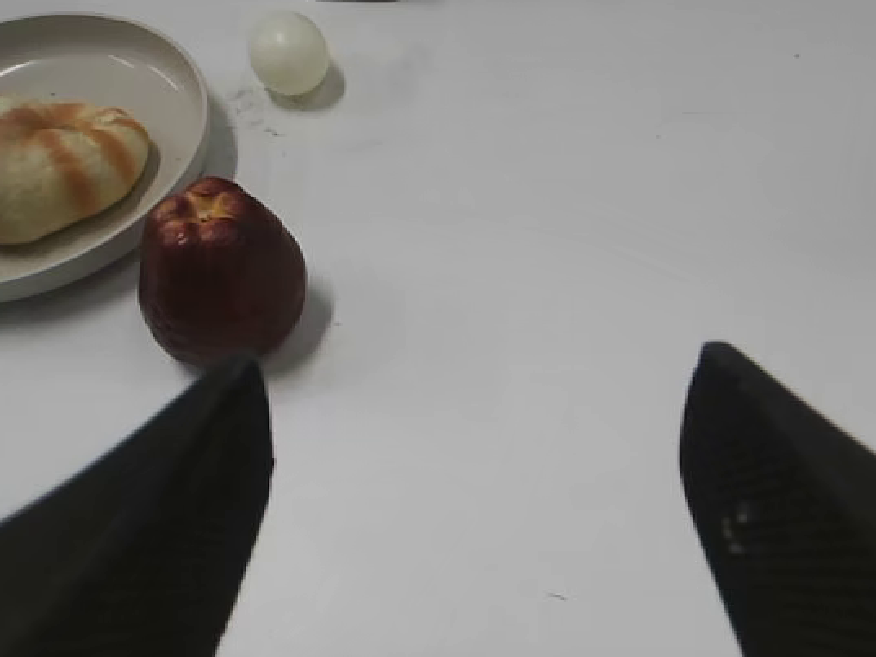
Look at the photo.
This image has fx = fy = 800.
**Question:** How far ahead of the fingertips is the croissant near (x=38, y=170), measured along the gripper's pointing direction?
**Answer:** 30.7 cm

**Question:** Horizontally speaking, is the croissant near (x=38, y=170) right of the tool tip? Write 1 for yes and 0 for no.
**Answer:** 0

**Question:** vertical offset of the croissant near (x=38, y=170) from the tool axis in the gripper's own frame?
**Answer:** down 6.5 cm

